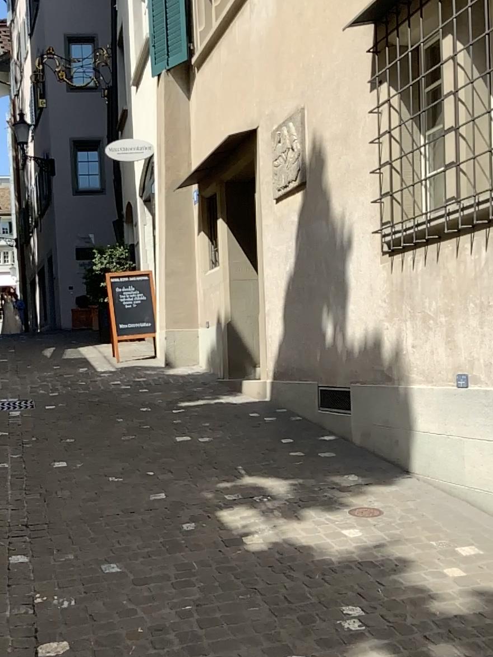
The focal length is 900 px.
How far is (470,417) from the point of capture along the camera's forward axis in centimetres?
488

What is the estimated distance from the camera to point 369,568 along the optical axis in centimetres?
395

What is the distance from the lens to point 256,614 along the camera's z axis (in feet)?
11.5

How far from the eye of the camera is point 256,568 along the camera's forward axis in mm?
4010

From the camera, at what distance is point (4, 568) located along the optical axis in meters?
4.04

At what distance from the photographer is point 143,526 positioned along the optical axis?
4655 mm

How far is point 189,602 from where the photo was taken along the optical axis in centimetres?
365

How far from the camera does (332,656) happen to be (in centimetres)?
313
